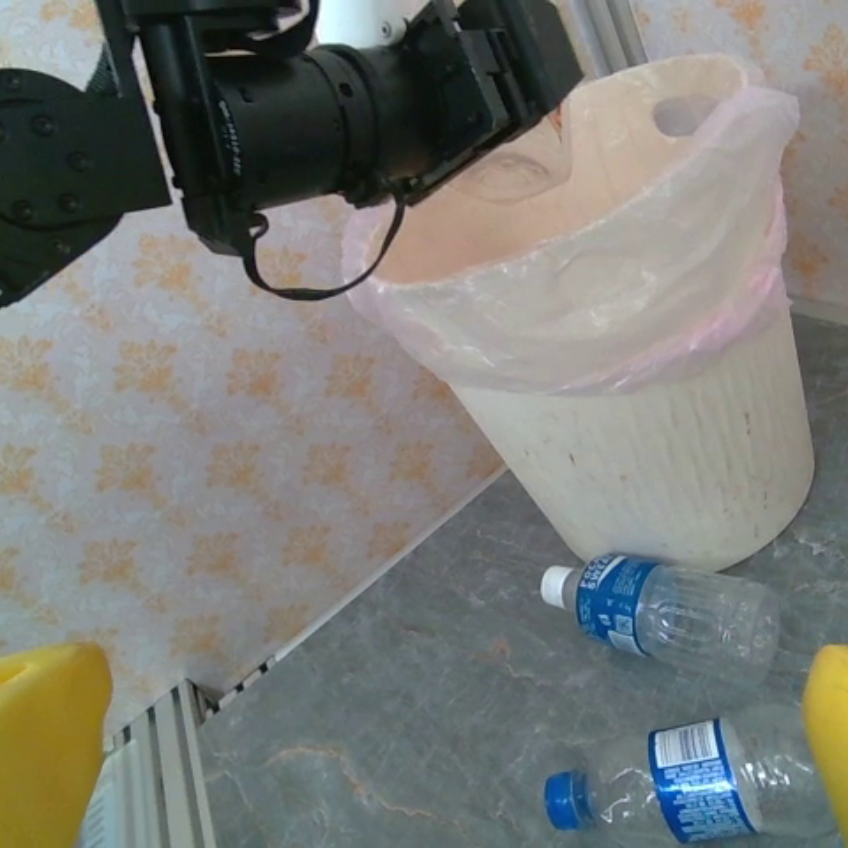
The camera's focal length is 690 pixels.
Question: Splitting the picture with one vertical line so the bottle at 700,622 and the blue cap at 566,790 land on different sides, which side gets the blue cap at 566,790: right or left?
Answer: Left

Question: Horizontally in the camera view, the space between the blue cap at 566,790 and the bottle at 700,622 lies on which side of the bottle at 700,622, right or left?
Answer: Left

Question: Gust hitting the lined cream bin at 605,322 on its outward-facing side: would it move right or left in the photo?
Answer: Left

